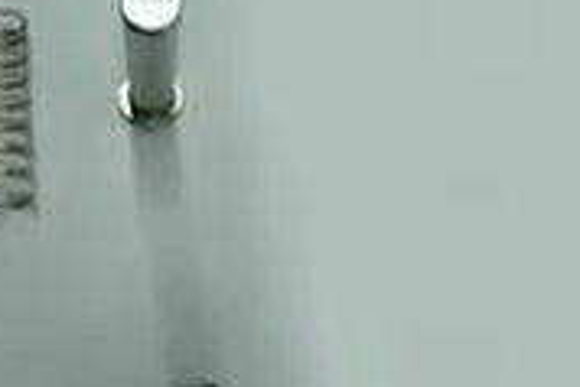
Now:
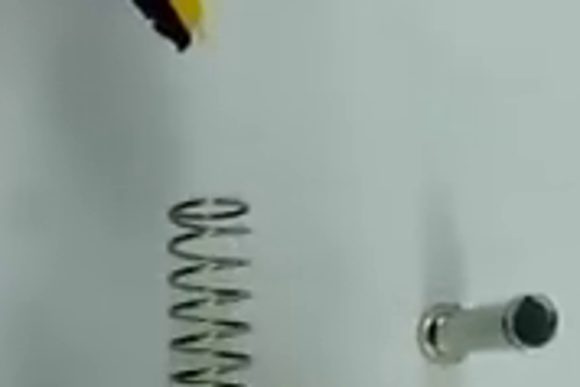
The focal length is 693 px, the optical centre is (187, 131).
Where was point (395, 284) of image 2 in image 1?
[84, 59]
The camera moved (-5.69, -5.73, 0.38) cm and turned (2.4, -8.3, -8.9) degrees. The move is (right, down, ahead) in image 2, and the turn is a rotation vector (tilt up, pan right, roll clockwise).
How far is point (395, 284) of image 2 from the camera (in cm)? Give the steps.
Same point in image 1: (84, 59)
Lens distortion: too large to triangulate
Depth ≈ 18.6 cm
